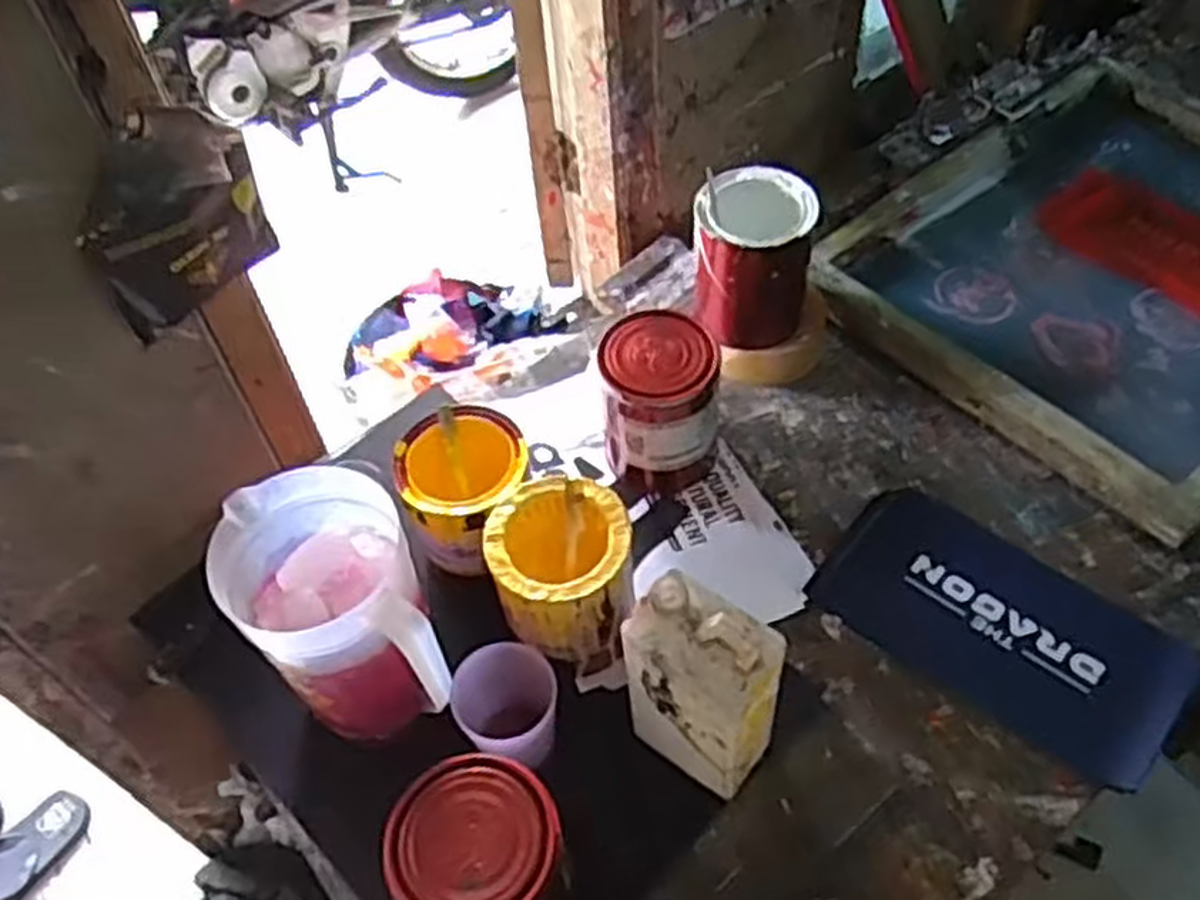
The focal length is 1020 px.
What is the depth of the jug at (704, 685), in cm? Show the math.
Edges: (621, 626), (774, 720)
Physical size ≈ 12.7 cm
Size in the image = √((774 − 621)² + (720 − 626)²) = 180 px
Distance from the camera = focal length × physical size ÷ size in the image = 1020 × 12.7 ÷ 180 = 72.0 cm
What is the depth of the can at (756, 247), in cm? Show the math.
Edges: (756, 165), (756, 350)
Physical size ≈ 17.9 cm
Size in the image = 350 − 165 = 185 px
Distance from the camera = focal length × physical size ÷ size in the image = 1020 × 17.9 ÷ 185 = 98.7 cm
